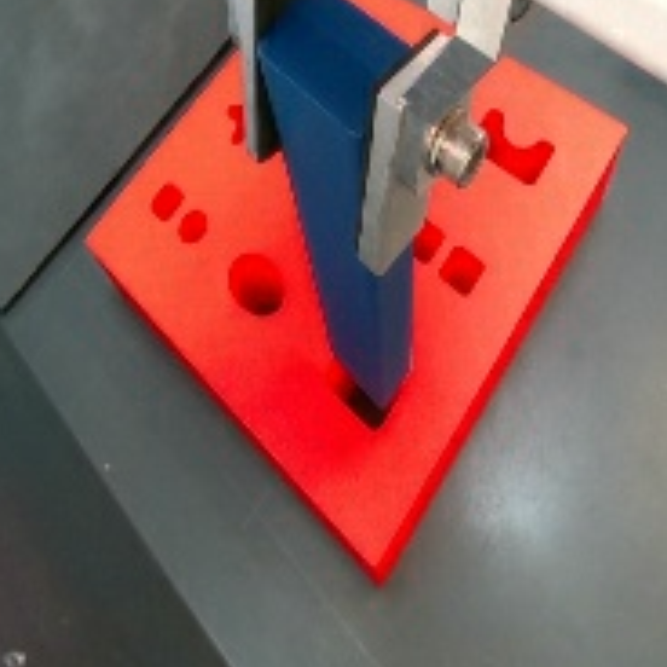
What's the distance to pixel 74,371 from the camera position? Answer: 36.7 cm
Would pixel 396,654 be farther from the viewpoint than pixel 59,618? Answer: Yes
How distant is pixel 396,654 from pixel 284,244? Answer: 17.1 cm
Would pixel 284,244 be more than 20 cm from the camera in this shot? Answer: Yes
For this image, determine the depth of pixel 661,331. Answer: 33.0 cm
